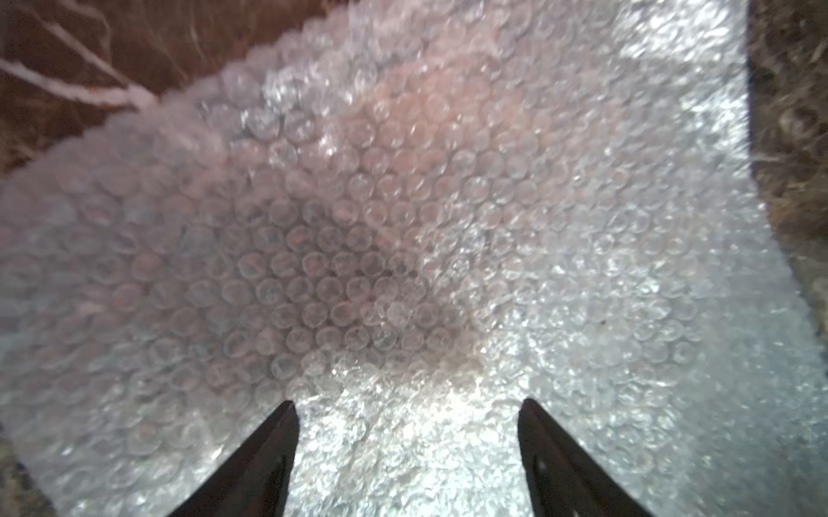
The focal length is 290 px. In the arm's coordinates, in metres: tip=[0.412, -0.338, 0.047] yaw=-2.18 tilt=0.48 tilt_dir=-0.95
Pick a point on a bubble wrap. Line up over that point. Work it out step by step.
Bubble wrap: pixel (427, 221)
Where the gripper would land: (397, 380)
Error right in the picture ~ 0.012 m
Error up in the picture ~ 0.061 m
Picture right, in the arm's axes = (cos(yaw), sin(yaw)) = (cos(-2.18), sin(-2.18)) = (-0.572, -0.820)
Picture up, in the arm's axes = (-sin(yaw), cos(yaw)) = (0.820, -0.572)
Move = error right * picture right + error up * picture up = 0.012 * (-0.572, -0.820) + 0.061 * (0.820, -0.572) = (0.043, -0.045) m
Goal = tip + move = (0.412, -0.338) + (0.043, -0.045) = (0.455, -0.383) m
Length of the move = sqrt(0.043**2 + (-0.045)**2) = 0.062 m
Lined up before the move (within 0.02 m)? 0.062 >= 0.02, so no
